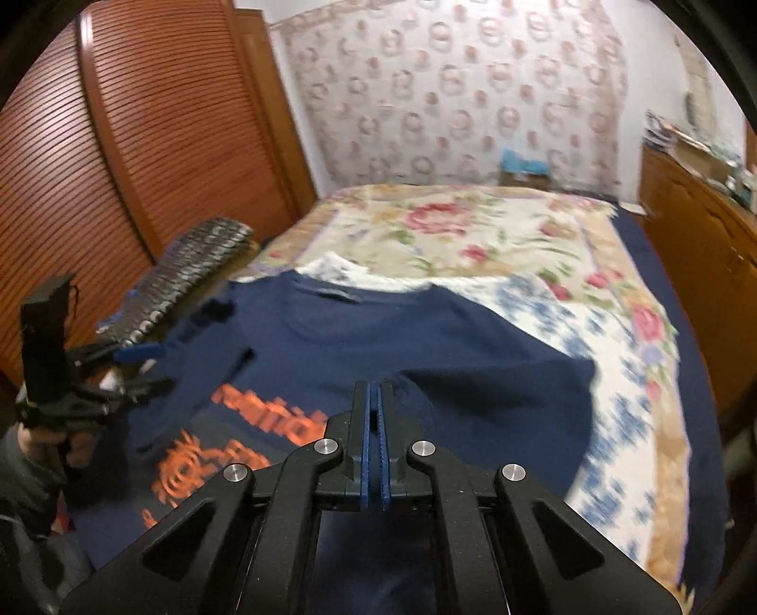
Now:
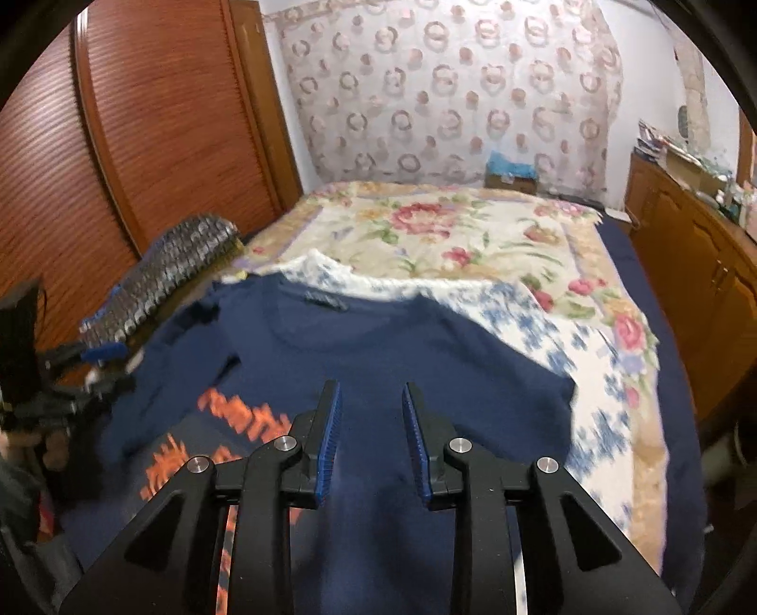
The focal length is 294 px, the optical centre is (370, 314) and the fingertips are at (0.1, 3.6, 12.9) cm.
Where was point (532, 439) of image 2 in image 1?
[551, 425]
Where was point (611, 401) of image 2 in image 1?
[630, 386]
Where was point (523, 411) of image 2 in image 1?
[540, 396]
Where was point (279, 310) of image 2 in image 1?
[294, 304]
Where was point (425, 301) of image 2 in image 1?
[439, 291]
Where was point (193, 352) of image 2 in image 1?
[209, 348]
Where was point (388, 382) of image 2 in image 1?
[403, 369]
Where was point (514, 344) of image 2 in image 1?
[529, 330]
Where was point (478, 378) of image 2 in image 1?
[493, 364]
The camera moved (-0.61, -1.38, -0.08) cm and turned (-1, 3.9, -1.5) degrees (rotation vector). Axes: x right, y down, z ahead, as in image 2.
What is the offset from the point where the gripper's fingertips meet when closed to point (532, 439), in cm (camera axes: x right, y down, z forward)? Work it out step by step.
Same point in image 1: (551, 425)
Lens distortion: too large to triangulate
Depth by eye ≈ 17.2 cm
Right of the camera ≈ 11.6 cm
Down from the camera ≈ 8.9 cm
Offset = (right, down, depth) - fingertips = (11.6, 8.9, 17.2) - (0.1, 3.6, 12.9) = (11.5, 5.3, 4.3) cm
Is that point where the fingertips would close? no
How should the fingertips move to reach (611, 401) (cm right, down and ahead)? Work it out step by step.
Same point in image 1: (630, 386)
Lens distortion: too large to triangulate
Depth by eye ≈ 18.4 cm
Right of the camera ≈ 21.1 cm
Down from the camera ≈ 7.6 cm
Offset = (right, down, depth) - fingertips = (21.1, 7.6, 18.4) - (0.1, 3.6, 12.9) = (21.0, 4.0, 5.5) cm
Is that point where the fingertips would close? no
